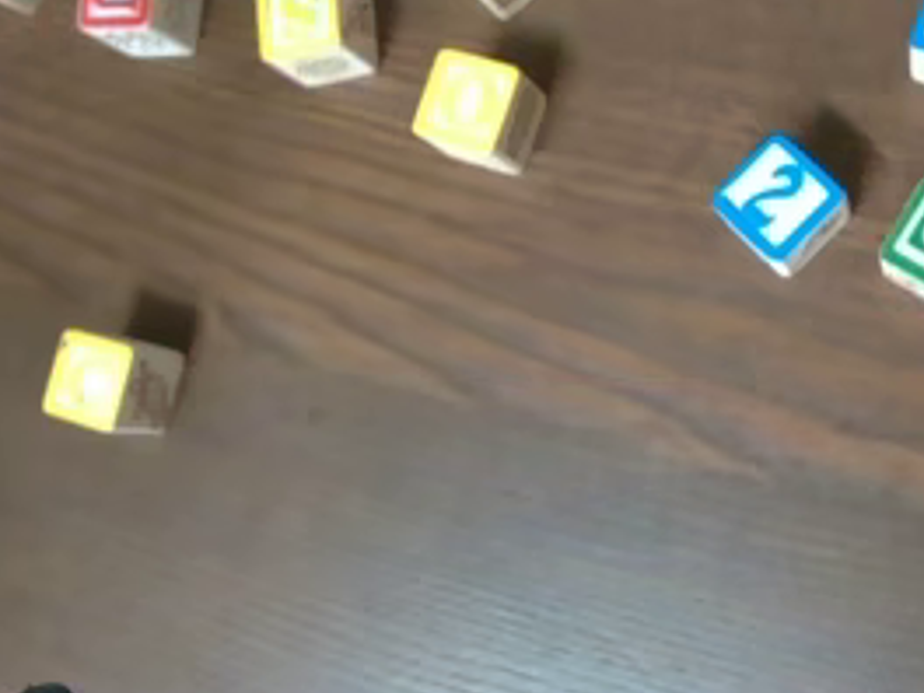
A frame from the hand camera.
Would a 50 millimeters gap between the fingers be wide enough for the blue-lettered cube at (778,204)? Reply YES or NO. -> YES
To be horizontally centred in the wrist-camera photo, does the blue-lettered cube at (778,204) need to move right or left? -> left
